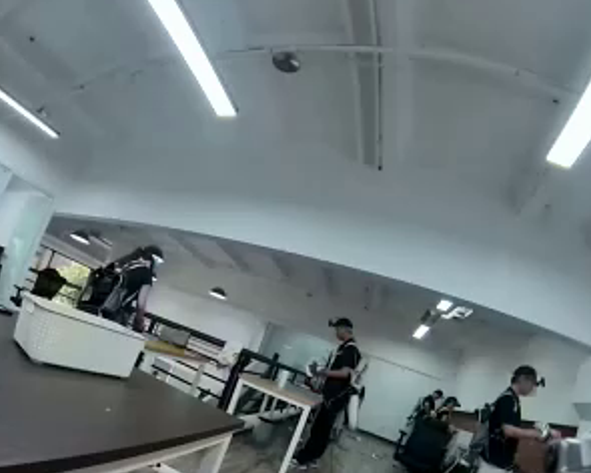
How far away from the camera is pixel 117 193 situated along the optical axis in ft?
14.926

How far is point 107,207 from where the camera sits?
4.485 meters

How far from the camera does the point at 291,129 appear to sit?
3.640 metres

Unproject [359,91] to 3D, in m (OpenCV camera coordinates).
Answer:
(0.577, -1.319, 2.800)

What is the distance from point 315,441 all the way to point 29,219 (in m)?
5.798

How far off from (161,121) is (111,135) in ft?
4.136

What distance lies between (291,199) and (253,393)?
7.724ft

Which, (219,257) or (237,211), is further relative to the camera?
(219,257)

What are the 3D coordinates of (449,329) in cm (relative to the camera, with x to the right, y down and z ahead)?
(280.0, 151.2, 503.4)

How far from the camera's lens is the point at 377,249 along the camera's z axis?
10.547ft

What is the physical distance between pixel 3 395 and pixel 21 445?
17.3cm

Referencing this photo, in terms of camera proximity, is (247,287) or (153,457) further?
(247,287)

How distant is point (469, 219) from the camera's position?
10.324 ft

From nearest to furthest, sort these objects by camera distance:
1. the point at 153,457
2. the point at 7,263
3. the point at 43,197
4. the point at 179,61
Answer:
the point at 153,457 → the point at 179,61 → the point at 7,263 → the point at 43,197

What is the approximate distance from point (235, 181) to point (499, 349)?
197.73 inches

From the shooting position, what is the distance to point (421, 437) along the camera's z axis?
326.8 centimetres

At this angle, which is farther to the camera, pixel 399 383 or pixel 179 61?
pixel 399 383

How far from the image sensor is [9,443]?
8.21 inches

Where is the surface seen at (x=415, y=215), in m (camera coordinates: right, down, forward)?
(1.275, -0.261, 3.289)

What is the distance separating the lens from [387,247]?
3.202m

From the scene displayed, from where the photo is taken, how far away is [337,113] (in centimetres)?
322.3

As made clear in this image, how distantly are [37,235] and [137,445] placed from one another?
5.824m

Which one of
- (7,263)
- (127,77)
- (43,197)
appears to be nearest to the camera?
(127,77)
